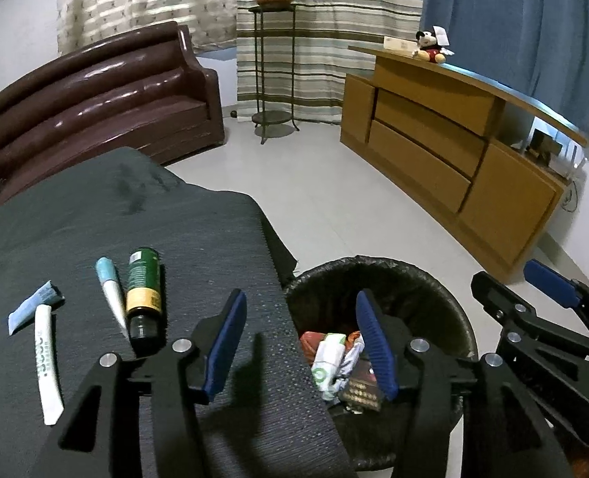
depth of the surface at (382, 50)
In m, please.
0.987 m.
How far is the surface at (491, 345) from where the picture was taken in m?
0.640 m.
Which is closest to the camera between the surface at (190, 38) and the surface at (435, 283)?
The surface at (435, 283).
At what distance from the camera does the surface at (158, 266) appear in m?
0.162 m.
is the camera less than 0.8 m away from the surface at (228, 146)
No.
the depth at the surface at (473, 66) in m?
0.938 m.
